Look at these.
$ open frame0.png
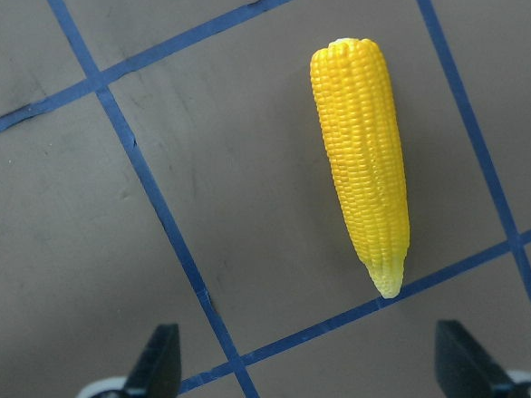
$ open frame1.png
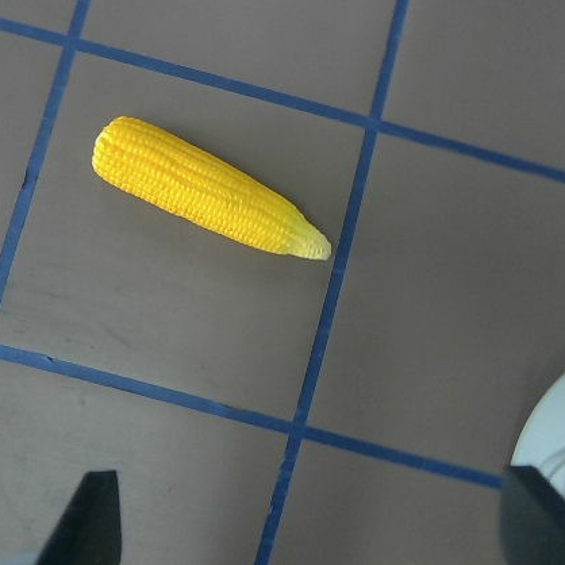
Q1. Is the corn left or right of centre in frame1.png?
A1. Left.

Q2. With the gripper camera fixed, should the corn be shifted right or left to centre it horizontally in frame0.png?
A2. Left.

